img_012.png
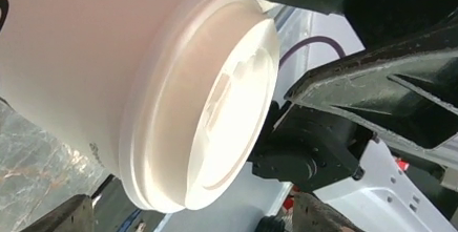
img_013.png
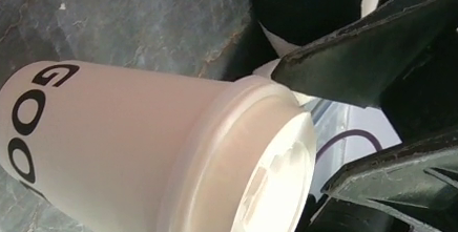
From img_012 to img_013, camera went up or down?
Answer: Up.
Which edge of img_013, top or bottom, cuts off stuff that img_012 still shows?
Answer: Bottom.
